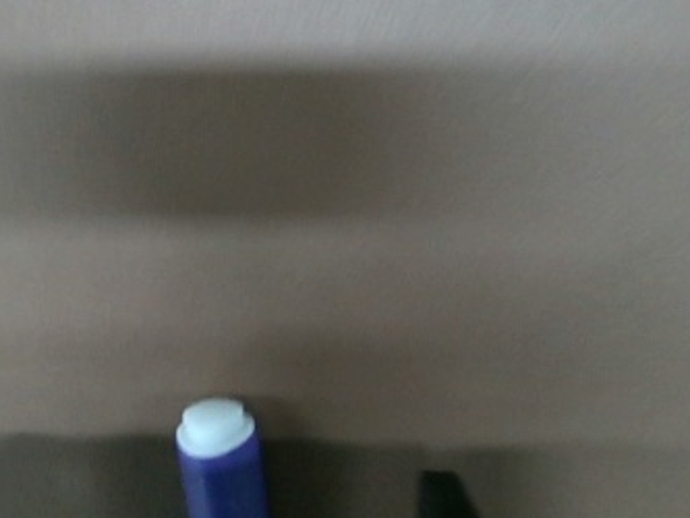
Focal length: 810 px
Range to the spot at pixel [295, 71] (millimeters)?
135
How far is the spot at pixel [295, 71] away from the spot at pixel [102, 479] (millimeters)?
88
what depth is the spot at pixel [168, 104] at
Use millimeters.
136
